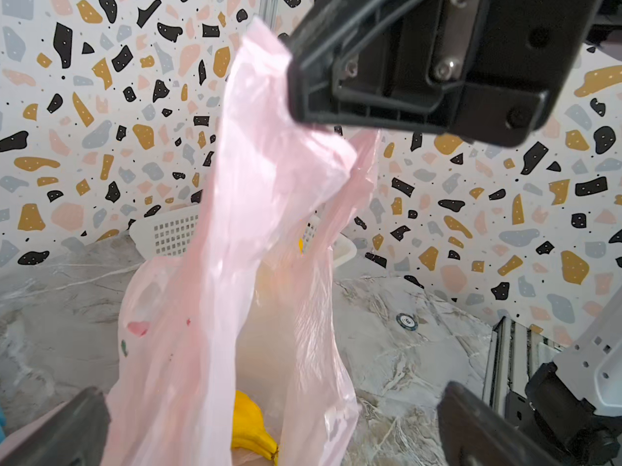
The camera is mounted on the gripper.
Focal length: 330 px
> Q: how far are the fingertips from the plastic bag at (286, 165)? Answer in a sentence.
The straight-line distance between the gripper tips and the plastic bag at (286, 165) is 2.5 in.
